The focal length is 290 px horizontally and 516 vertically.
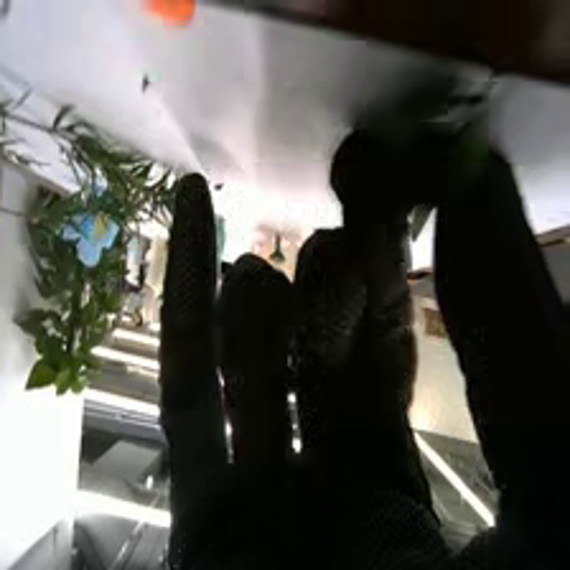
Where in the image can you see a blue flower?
[92, 235]

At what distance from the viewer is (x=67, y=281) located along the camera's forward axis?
2.849 meters

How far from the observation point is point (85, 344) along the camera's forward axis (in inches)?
116.37
